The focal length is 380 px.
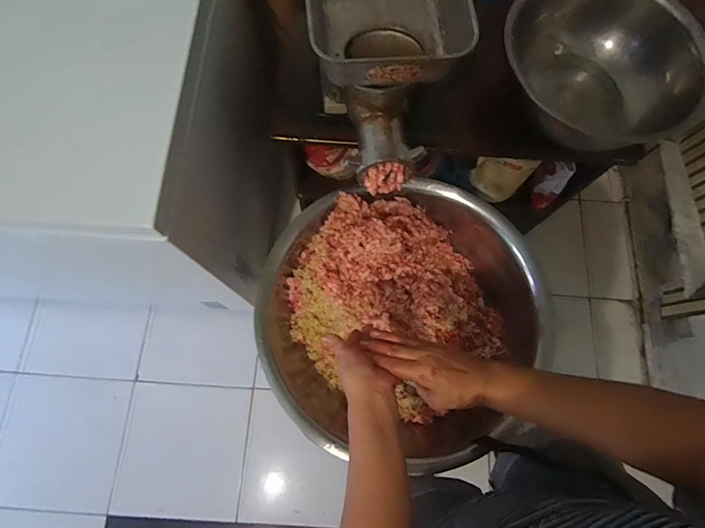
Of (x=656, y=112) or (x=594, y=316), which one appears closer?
(x=656, y=112)

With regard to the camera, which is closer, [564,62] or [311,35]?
[311,35]

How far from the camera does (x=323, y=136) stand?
76.2 centimetres

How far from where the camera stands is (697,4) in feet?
3.236

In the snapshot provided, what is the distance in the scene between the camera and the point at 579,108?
840mm

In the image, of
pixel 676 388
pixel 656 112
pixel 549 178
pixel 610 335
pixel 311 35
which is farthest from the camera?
pixel 610 335

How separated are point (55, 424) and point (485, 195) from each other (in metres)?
1.622

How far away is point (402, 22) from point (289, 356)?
26.47 inches

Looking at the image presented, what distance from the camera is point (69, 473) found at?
51.22 inches

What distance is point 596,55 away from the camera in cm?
80.5

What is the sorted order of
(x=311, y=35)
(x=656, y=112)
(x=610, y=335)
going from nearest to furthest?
(x=311, y=35)
(x=656, y=112)
(x=610, y=335)

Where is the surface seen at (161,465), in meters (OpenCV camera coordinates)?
(-0.608, 0.642, 1.215)

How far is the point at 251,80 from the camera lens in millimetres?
1098

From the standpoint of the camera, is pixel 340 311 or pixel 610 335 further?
pixel 610 335

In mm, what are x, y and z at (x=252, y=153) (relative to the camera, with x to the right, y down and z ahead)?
(-331, -364, 1256)

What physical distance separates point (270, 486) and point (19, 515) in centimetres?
79.2

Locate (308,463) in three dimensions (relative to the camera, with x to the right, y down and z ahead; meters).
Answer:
(-0.143, 0.646, 1.232)

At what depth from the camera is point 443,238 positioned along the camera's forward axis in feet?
3.045

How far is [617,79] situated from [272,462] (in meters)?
1.384

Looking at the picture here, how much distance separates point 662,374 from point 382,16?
4.614 ft

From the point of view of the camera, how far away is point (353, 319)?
0.831 m

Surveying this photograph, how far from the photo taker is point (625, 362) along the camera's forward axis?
136.8 centimetres

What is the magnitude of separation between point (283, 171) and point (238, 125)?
0.689 ft
